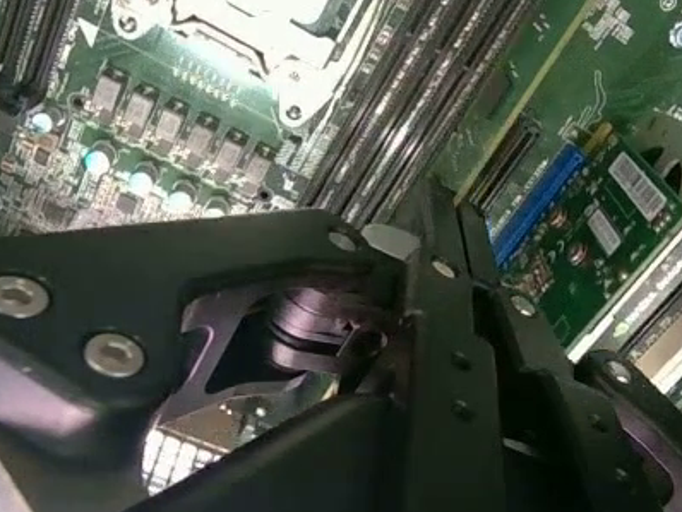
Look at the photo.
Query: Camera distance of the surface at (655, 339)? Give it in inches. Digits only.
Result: 10.1
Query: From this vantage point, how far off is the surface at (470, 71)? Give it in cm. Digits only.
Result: 21.0
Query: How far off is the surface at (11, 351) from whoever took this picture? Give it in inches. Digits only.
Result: 2.8
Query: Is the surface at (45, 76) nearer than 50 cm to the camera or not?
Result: yes
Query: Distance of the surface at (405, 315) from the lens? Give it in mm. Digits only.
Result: 110
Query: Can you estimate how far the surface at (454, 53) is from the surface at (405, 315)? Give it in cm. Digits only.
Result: 12.4
